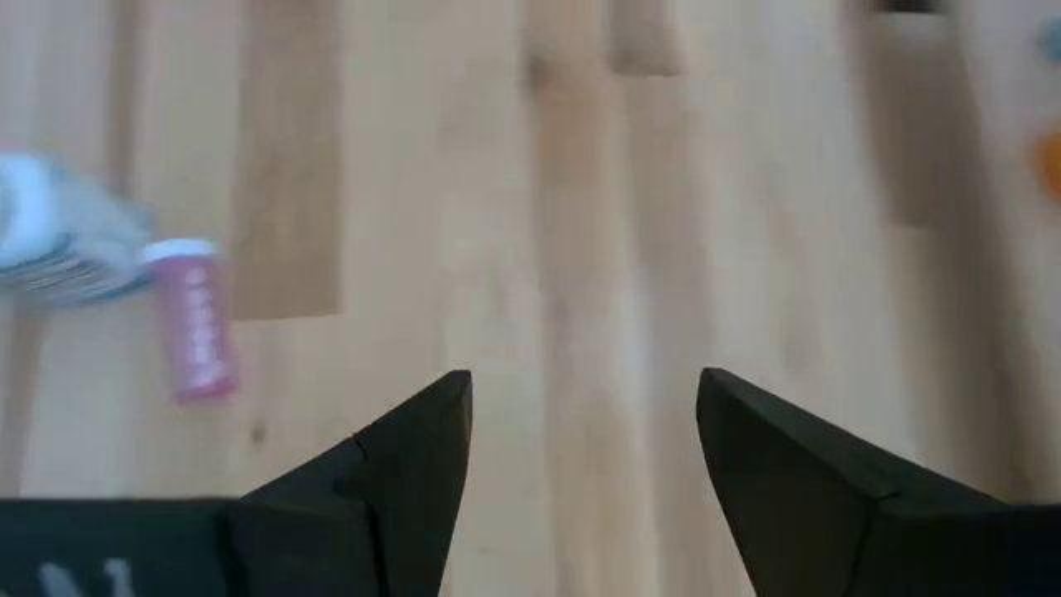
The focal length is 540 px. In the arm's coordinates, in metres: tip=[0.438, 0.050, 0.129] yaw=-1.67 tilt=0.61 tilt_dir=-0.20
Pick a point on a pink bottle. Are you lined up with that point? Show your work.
Pink bottle: at (183, 257)
Where the gripper would land if it went straight down: (539, 417)
Error right in the image ≈ -0.153 m
Error up in the image ≈ 0.064 m
Image right, in the arm's axes = (cos(yaw), sin(yaw)) = (cos(-1.67), sin(-1.67)) = (-0.099, -0.995)
Image up, in the arm's axes = (-sin(yaw), cos(yaw)) = (0.995, -0.099)
Move = error right * image right + error up * image up = -0.153 * (-0.099, -0.995) + 0.064 * (0.995, -0.099) = (0.079, 0.146) m
Target = tip + move = (0.438, 0.050) + (0.079, 0.146) = (0.517, 0.196) m
Length of the move = sqrt(0.079^2 + 0.146^2) = 0.166 m
Lined up (within 0.02 m)? 0.166 >= 0.02, so no
